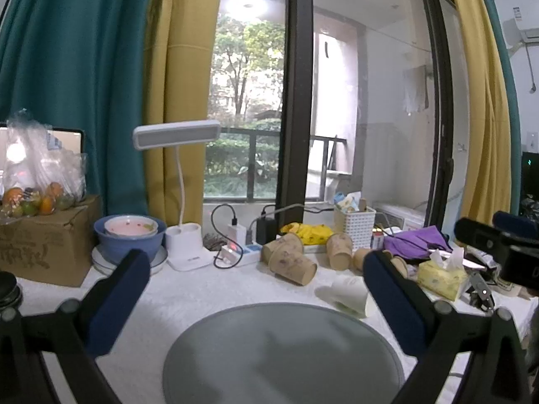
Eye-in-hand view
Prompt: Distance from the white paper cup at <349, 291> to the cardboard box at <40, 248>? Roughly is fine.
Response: 22 inches.

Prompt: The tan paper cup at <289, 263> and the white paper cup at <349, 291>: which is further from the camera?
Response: The tan paper cup.

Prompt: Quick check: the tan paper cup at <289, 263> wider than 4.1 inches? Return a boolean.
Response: False

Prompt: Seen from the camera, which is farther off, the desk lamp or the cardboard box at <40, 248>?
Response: The desk lamp.

